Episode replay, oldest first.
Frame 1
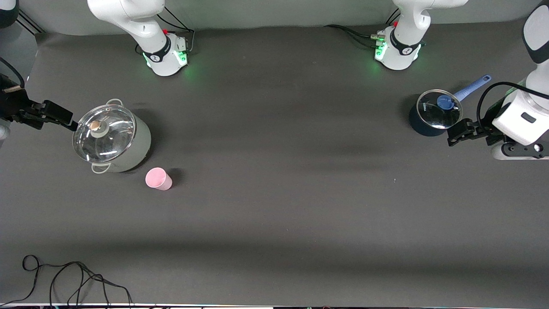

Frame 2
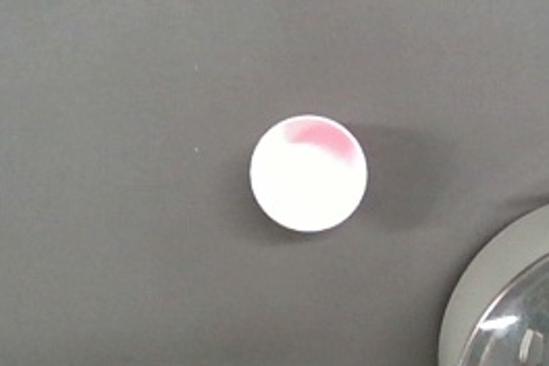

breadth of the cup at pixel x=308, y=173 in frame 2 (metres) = 0.083
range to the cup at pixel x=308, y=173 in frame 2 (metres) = 0.585
